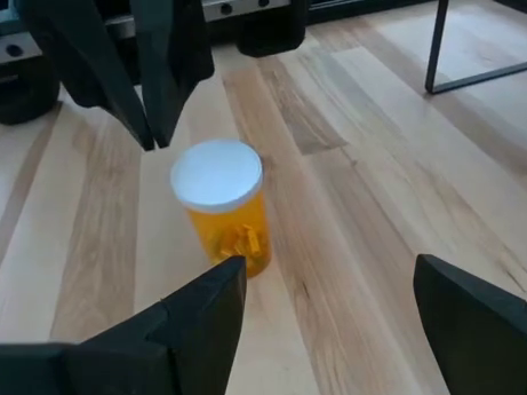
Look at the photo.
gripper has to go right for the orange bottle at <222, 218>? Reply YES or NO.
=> NO.
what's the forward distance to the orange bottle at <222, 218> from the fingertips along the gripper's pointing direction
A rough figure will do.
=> Roughly 0.07 metres.
